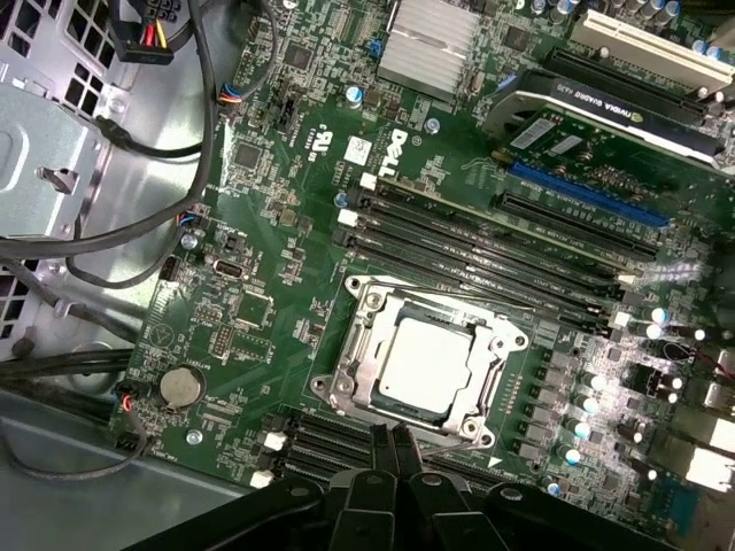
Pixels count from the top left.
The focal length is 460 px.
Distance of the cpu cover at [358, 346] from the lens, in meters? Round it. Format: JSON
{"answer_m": 0.23}
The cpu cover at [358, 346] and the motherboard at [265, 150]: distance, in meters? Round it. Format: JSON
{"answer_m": 0.11}
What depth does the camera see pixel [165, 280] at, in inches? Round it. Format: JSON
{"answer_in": 9}
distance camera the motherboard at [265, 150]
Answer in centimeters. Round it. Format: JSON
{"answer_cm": 24}
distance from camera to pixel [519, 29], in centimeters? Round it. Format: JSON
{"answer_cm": 24}
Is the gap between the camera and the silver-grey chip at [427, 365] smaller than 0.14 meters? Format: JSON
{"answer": false}
